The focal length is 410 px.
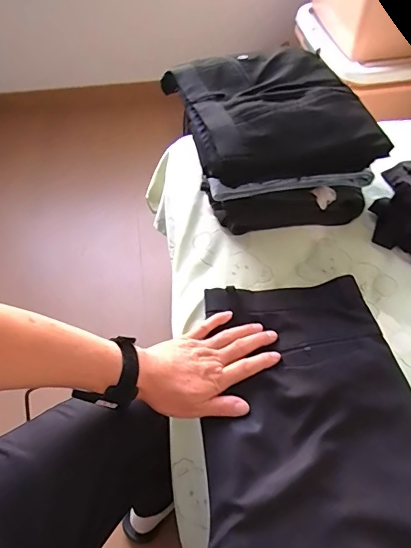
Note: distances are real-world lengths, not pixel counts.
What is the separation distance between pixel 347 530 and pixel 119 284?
141.9 centimetres

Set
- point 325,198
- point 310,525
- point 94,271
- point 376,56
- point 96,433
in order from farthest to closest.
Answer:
point 94,271 > point 376,56 > point 325,198 > point 96,433 > point 310,525

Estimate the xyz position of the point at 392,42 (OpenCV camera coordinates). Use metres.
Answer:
(0.583, -0.724, 1.289)

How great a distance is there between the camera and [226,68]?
666mm

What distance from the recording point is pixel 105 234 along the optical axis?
175.2 cm

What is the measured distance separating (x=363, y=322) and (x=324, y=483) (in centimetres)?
20.4

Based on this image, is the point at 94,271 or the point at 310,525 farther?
the point at 94,271

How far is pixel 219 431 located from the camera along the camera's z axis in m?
0.48

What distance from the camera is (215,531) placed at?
1.391ft

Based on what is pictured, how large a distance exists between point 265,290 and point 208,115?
0.882 feet

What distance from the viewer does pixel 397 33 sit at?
127.0 cm

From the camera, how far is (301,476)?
1.488 feet

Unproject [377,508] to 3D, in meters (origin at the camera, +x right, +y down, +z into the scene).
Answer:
(0.179, 0.244, 0.431)

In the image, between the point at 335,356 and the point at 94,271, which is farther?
the point at 94,271

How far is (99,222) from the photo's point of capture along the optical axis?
5.817 ft

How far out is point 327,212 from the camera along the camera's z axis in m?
0.69

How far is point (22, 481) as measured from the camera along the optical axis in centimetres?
44.4

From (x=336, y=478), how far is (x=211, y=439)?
0.14 metres

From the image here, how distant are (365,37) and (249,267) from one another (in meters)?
1.05

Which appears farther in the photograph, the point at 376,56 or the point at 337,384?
the point at 376,56

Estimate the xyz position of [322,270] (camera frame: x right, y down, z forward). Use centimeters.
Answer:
(18.0, -0.6, 63.8)

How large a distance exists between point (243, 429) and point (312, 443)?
79 millimetres

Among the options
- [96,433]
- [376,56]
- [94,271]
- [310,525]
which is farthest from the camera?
[94,271]
